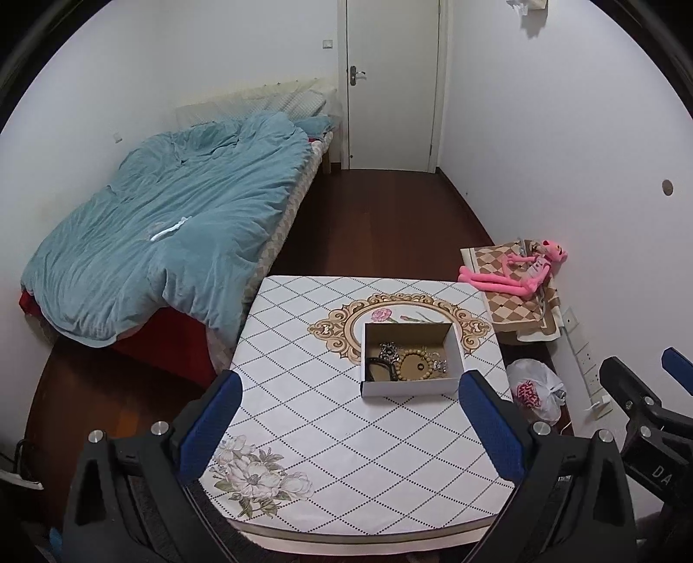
<question>How far from the camera would you say the pink plush toy located at (531, 284) is? Roughly is fine.</question>
<answer>0.80 m</answer>
<question>From where this photo was taken, how far away is the white plastic bag located at (533, 390)? Roughly is fine.</question>
<answer>0.67 m</answer>
<question>Depth of the teal duvet located at (165, 243) from the viewer? Roughly is fine.</question>
<answer>0.50 m</answer>
<question>Check whether the distance from the camera to the small white cardboard box located at (409, 386) exceeds 0.9 m. Answer yes or no.</question>
<answer>no</answer>
<question>What's the range from the camera to pixel (335, 363)? Roughly is fine.</question>
<answer>0.51 m</answer>
<question>Figure out whether the patterned table located at (303, 425) or the shut door located at (390, 82) is nearer the camera.</question>
<answer>the patterned table</answer>
<question>Farther one, pixel (418, 399) or pixel (422, 114)?</question>
<answer>pixel (422, 114)</answer>
